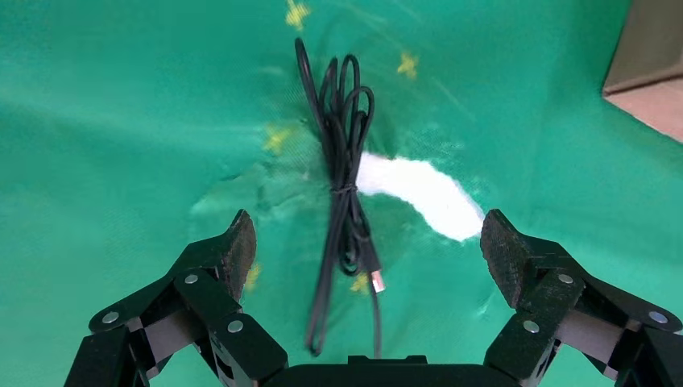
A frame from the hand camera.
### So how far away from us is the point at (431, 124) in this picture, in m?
I'd estimate 0.185 meters.

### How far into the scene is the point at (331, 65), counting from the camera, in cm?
Maybe 16.9 centimeters.

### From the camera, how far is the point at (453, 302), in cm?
19.0 centimeters or so.

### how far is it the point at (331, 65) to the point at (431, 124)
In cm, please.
Roughly 6.0 centimeters.

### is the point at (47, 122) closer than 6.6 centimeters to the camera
no

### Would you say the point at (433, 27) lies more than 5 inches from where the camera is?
yes

